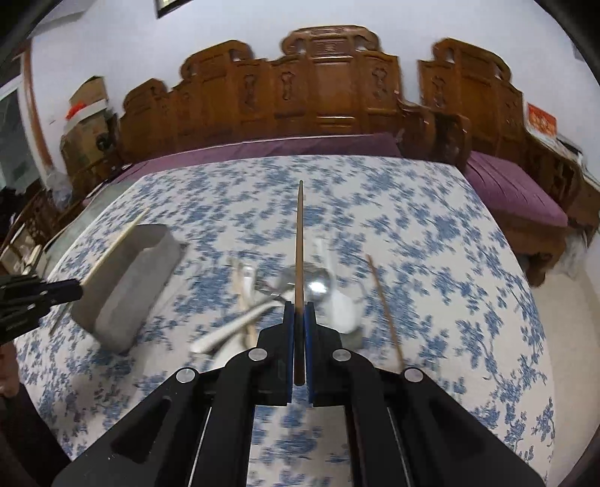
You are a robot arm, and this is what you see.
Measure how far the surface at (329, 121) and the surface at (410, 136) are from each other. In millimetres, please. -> 486 mm.
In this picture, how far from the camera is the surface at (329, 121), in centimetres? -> 105.1 cm.
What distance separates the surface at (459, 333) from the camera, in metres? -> 0.199 m.
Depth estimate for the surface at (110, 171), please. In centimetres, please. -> 134.6 cm.
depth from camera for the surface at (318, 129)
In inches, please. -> 42.8 in.
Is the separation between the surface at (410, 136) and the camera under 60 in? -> Yep.
